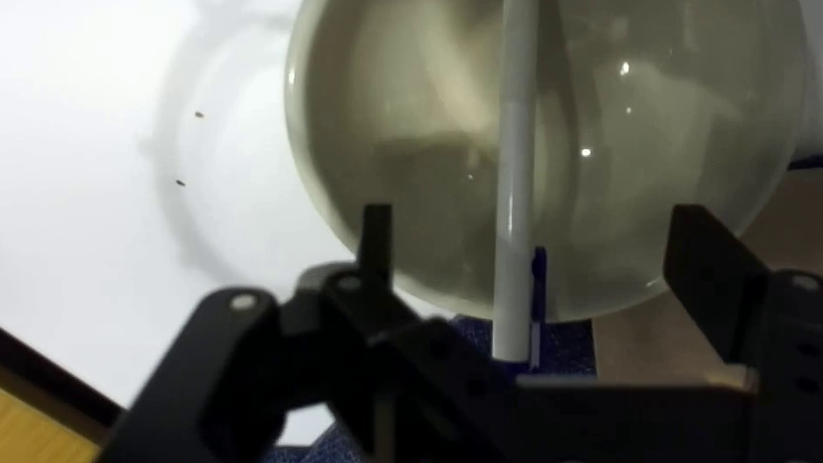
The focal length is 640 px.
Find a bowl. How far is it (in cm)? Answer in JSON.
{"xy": [672, 42], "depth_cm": 18.2}
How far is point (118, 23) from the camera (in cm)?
22.1
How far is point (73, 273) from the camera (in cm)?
27.3
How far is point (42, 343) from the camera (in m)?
0.293
